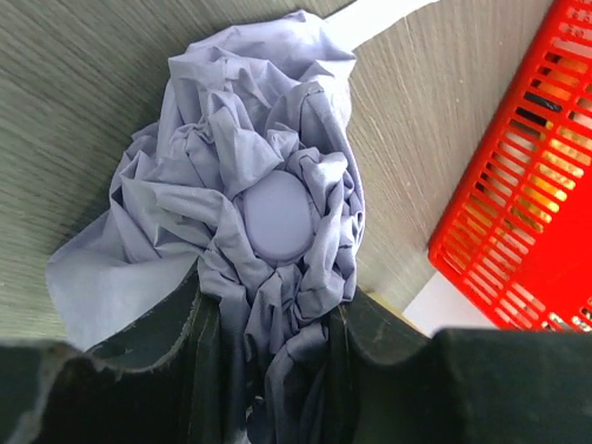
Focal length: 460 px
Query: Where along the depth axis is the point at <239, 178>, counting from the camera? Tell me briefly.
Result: About 4.6 inches from the camera.
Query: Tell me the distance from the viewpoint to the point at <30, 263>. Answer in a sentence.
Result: I'd estimate 7.9 inches.
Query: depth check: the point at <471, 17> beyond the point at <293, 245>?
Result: Yes.
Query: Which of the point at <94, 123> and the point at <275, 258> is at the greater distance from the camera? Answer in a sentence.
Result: That's the point at <94, 123>.
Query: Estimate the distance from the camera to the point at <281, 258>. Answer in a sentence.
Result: It's roughly 4.5 inches from the lens.
